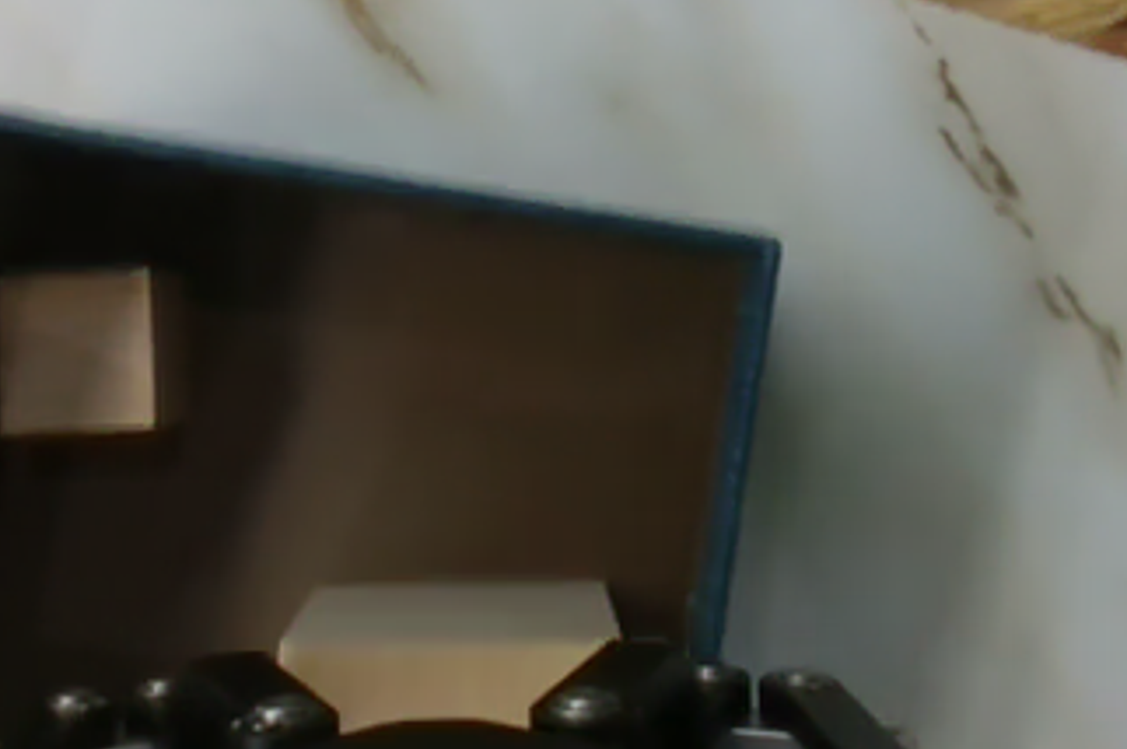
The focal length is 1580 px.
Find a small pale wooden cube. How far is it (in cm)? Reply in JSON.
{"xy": [89, 320], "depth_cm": 30.4}
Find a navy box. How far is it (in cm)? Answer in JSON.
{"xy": [477, 355], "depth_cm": 32.9}
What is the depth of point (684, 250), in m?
0.320
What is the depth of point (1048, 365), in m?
0.325
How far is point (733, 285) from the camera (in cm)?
32.6
